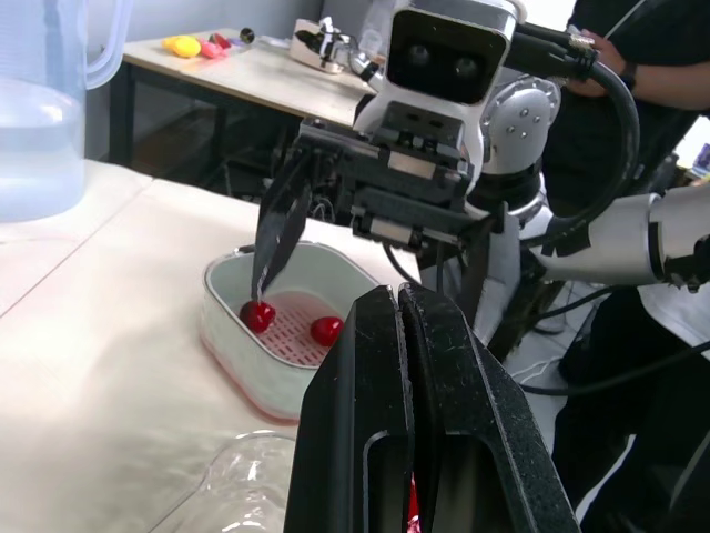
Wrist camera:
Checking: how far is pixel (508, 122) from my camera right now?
Roughly 248 mm
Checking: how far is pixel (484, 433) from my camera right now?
Roughly 57 mm
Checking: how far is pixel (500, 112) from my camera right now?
Roughly 242 mm
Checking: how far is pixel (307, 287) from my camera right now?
Roughly 450 mm
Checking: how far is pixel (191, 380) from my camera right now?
Roughly 347 mm
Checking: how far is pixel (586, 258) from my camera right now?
Roughly 315 mm
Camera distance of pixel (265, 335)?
Roughly 391 mm
